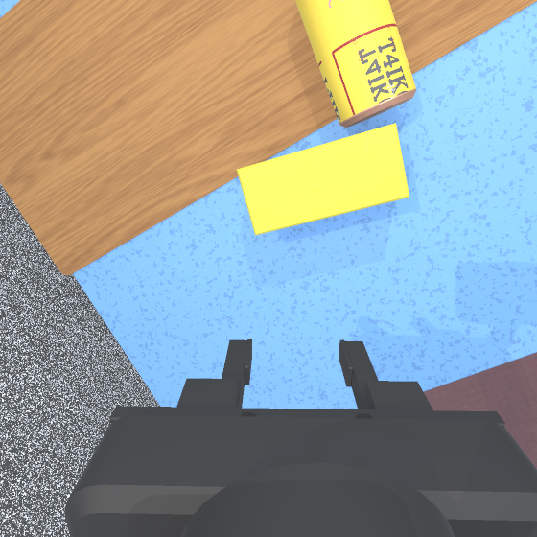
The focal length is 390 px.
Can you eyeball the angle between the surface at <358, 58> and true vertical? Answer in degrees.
80

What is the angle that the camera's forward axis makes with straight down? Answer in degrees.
19

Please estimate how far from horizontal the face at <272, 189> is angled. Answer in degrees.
0

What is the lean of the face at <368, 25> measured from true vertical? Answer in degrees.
74

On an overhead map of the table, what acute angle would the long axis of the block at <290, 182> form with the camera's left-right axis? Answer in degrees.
16

